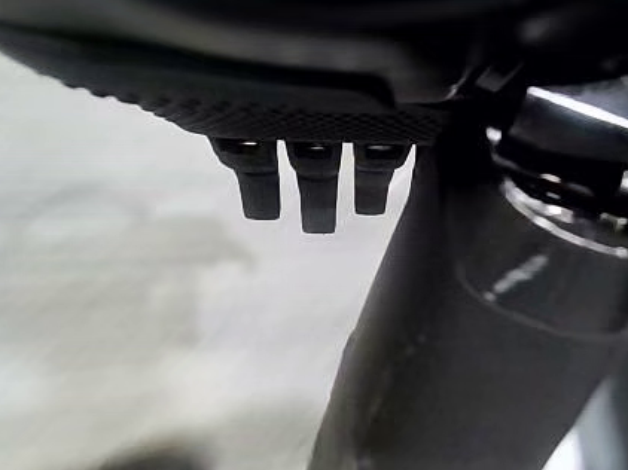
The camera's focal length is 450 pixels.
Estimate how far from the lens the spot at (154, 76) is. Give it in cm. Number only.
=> 6.4
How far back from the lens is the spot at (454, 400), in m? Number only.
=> 0.064
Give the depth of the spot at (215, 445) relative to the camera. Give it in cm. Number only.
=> 56.7
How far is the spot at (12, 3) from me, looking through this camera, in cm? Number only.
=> 5.5
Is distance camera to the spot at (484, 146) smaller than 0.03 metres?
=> No
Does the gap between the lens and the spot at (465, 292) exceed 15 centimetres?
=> No
